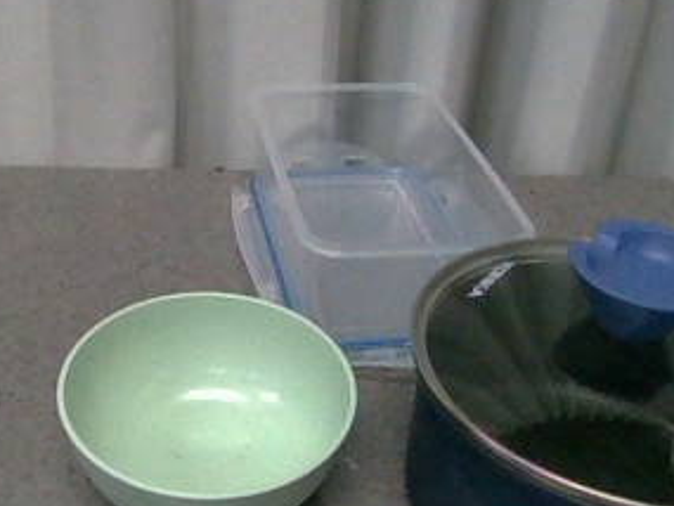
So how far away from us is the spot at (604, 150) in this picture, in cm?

76.9

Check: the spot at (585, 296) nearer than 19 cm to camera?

no

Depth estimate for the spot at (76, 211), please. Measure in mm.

638

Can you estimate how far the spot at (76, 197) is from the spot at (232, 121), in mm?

130

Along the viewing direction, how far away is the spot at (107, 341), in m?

0.445

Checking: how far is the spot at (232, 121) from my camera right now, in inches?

27.6

